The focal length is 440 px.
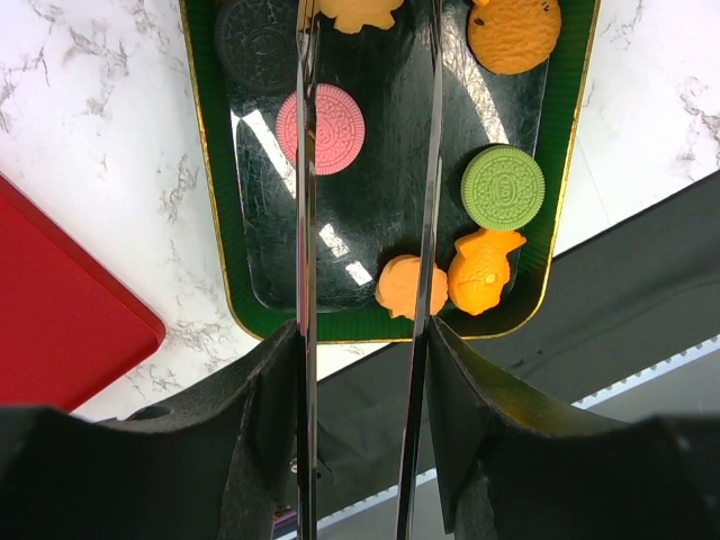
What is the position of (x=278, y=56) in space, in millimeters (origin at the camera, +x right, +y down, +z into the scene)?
(-40, -97, 198)

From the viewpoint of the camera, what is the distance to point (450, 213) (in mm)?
251

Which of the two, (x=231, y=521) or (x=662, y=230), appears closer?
(x=231, y=521)

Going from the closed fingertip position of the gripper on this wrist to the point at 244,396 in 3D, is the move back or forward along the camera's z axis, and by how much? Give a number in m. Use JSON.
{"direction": "back", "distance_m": 0.066}

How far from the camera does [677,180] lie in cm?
25.4

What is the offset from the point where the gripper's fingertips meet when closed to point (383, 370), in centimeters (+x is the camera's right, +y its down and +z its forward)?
(1.3, 4.9, 15.2)

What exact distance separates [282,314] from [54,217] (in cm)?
13.9

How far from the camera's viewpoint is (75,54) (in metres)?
0.21

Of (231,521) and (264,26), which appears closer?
(231,521)

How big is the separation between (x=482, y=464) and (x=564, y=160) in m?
0.19

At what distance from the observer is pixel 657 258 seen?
0.27m

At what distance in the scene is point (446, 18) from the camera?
209 mm

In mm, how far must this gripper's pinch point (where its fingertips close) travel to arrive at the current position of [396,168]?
118

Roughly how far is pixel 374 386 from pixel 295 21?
22.4 cm

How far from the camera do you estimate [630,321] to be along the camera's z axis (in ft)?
0.95

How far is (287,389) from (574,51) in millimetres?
201

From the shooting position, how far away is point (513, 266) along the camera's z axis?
26.7 cm

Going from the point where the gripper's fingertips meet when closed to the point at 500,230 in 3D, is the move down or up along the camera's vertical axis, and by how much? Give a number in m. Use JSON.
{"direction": "up", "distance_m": 0.041}

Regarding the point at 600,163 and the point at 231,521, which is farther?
the point at 600,163

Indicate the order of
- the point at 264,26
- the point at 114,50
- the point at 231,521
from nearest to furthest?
the point at 231,521
the point at 264,26
the point at 114,50

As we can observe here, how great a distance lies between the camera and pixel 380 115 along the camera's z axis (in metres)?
0.23

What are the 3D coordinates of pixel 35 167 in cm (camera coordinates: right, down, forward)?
(-17.6, -5.6, 23.2)

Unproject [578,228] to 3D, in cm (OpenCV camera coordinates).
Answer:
(12.8, -2.6, 26.4)

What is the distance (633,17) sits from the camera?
0.22 metres

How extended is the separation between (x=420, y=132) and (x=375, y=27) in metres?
0.05

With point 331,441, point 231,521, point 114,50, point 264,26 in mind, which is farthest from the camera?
point 331,441

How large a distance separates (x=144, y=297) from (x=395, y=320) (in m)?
0.15
